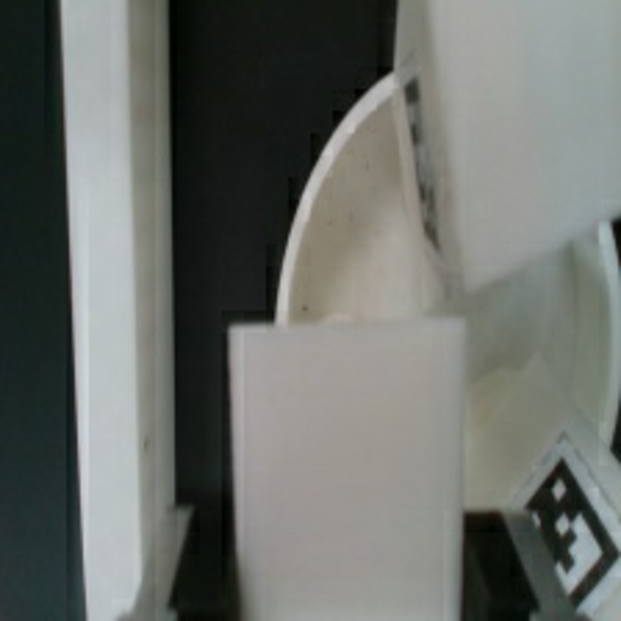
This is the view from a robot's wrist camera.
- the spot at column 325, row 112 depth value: 15.2 centimeters
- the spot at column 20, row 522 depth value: 18.0 centimeters
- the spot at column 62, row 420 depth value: 17.4 centimeters
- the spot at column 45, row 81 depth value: 15.8 centimeters
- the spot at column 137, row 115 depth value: 13.5 centimeters
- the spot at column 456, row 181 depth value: 6.6 centimeters
